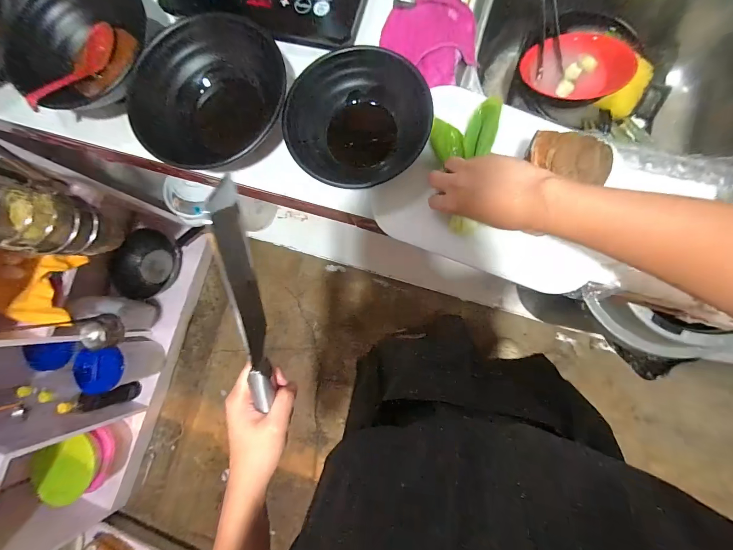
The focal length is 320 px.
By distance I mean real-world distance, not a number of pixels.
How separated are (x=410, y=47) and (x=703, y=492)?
60.58 inches

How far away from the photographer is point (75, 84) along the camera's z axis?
0.435m

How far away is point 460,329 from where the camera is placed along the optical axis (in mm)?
1240

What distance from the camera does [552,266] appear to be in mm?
391

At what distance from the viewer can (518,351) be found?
1139 millimetres

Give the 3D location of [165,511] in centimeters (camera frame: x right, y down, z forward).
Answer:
(-80.8, 95.1, 128.4)

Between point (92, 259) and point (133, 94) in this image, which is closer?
point (133, 94)

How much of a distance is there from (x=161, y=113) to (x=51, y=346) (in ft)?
3.555

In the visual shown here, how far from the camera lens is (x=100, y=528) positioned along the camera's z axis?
46.95 inches

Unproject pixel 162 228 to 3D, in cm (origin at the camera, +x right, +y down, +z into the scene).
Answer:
(-80.6, -18.3, 126.3)

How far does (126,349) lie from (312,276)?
69.9 centimetres

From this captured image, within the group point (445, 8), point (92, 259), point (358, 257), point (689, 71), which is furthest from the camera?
point (358, 257)

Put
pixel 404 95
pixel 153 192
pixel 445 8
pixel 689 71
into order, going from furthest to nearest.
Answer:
pixel 153 192 > pixel 689 71 > pixel 445 8 > pixel 404 95

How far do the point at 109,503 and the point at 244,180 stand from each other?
4.952ft

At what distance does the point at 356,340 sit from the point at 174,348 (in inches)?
29.38

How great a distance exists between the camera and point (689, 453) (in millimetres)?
1055

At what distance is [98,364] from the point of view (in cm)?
109.2

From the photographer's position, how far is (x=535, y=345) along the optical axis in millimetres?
1200

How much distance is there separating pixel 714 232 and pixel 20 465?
163.6 centimetres

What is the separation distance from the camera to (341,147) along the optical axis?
16.03 inches

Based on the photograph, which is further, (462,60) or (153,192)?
(153,192)

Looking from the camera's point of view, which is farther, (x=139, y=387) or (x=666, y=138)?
(x=139, y=387)

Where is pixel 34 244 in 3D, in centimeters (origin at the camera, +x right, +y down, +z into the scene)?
(-63.1, -5.7, 60.7)
